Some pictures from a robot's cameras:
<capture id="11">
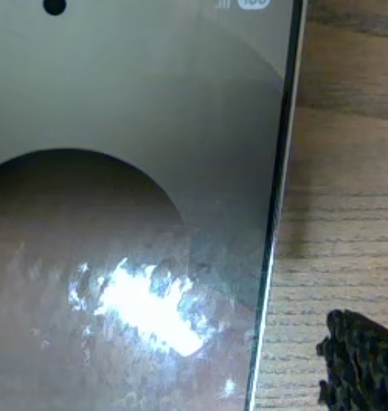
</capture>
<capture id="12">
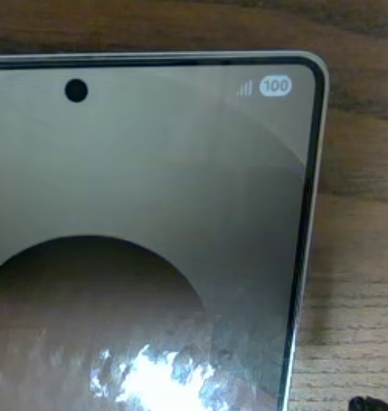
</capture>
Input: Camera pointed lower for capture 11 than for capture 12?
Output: yes
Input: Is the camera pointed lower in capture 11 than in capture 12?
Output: yes
